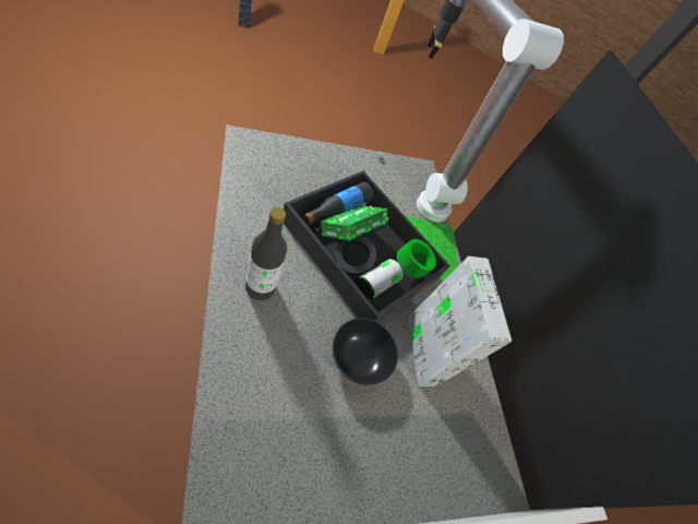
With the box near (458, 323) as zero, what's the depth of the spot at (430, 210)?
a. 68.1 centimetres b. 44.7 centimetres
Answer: b
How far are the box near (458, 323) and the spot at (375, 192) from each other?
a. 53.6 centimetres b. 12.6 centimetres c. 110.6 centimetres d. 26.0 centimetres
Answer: a
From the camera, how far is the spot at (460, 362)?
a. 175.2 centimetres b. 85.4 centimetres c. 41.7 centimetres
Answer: b
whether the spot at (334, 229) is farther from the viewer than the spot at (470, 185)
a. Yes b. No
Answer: b
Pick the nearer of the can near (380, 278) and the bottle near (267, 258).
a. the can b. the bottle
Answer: b
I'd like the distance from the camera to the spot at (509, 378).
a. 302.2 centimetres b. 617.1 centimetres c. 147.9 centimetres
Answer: c
